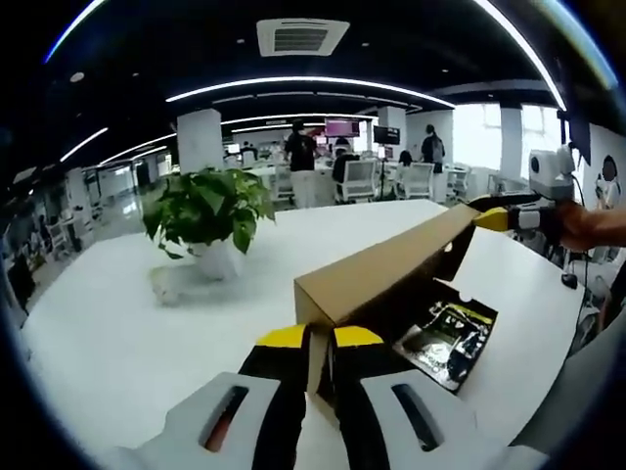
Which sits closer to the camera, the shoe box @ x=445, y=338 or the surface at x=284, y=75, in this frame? shoe box @ x=445, y=338
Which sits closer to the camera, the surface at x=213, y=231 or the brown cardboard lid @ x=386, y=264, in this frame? brown cardboard lid @ x=386, y=264
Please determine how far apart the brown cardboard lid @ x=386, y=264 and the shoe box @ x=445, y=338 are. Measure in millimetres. 218
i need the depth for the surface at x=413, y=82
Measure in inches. 152.8
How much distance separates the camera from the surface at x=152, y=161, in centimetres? 394.3
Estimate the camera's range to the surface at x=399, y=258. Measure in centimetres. 14.4
